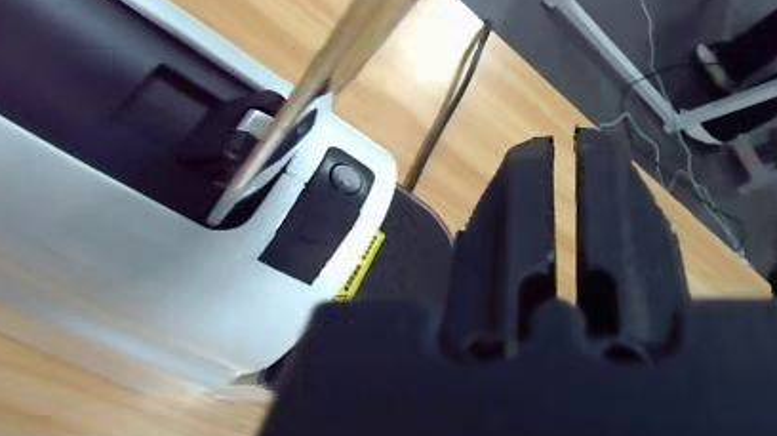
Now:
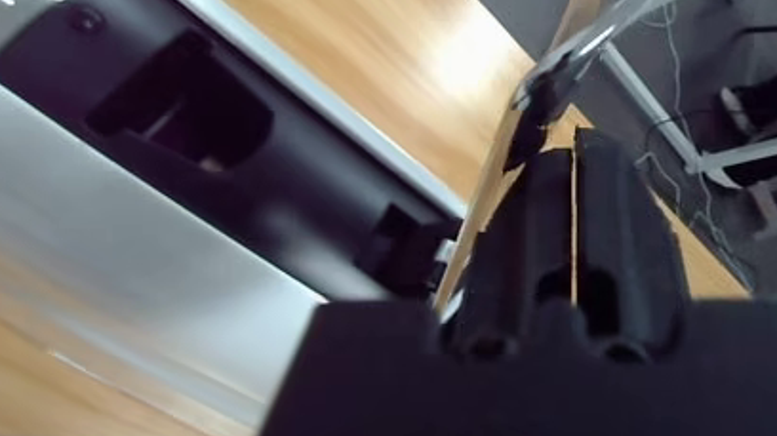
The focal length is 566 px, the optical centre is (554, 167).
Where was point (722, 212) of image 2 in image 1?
[704, 169]
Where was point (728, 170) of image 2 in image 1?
[707, 125]
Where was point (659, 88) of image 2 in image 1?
[632, 47]
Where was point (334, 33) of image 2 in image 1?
out of view
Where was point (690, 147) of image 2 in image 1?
[666, 105]
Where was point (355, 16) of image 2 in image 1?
out of view
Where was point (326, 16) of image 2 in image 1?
out of view
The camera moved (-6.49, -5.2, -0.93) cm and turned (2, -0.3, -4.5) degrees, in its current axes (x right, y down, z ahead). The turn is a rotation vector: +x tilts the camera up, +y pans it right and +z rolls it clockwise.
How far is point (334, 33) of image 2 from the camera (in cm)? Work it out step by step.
Same point in image 1: out of view, so can't triangulate
Depth ≈ 44.0 cm
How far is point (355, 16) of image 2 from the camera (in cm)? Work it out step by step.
Same point in image 1: out of view, so can't triangulate
Depth ≈ 45.7 cm
